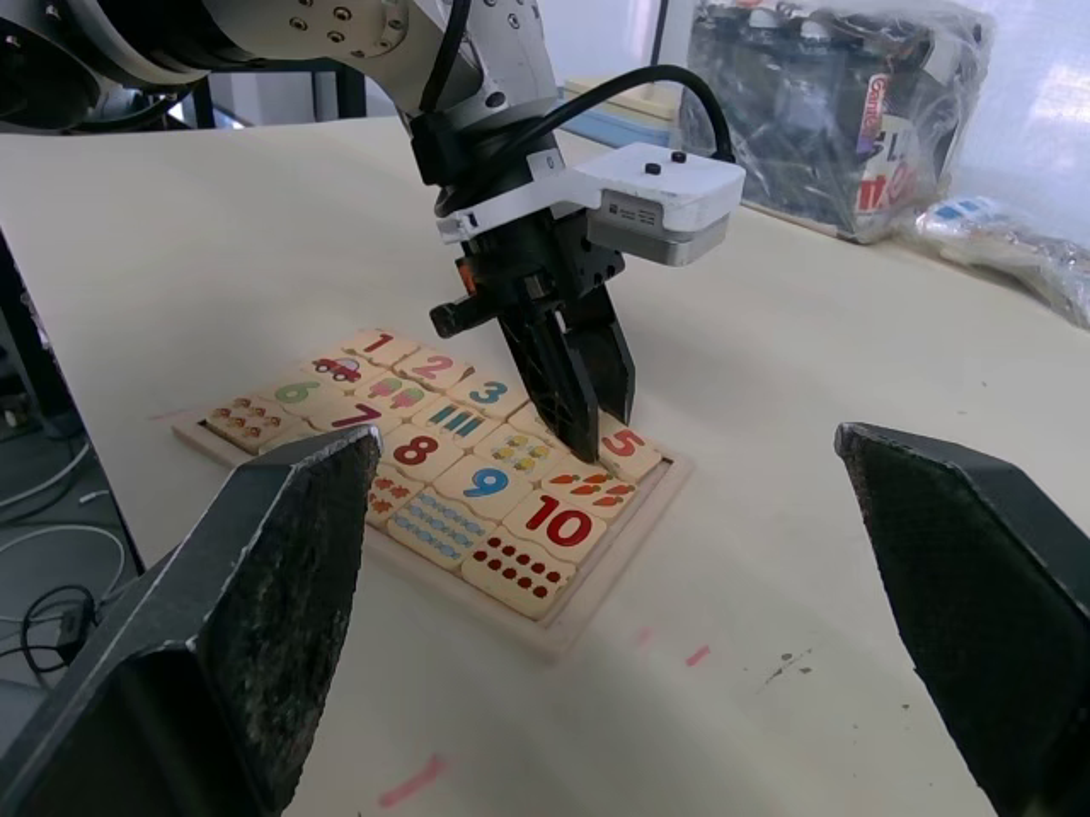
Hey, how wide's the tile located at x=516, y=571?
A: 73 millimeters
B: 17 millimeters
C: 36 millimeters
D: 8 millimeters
C: 36 millimeters
